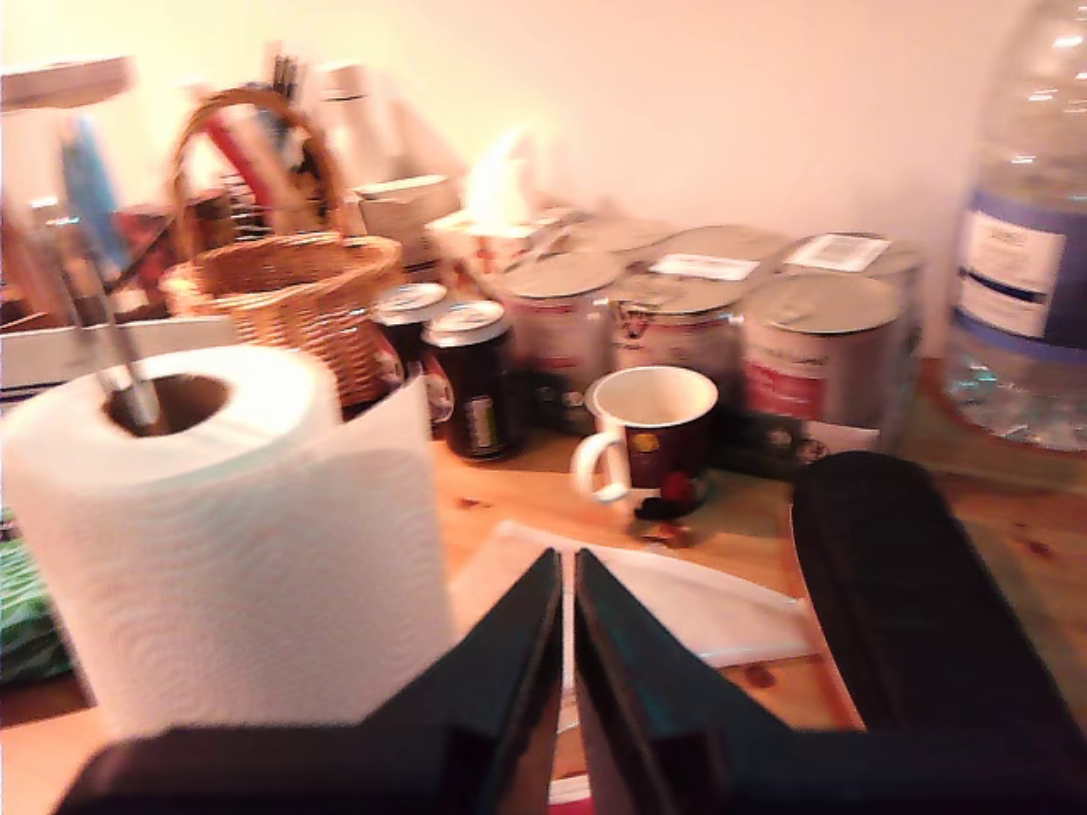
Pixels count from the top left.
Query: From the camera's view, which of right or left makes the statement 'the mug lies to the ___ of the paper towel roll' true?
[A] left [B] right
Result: B
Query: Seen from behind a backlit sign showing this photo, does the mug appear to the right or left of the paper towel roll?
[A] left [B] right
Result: A
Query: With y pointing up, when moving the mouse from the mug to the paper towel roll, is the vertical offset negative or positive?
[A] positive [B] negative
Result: B
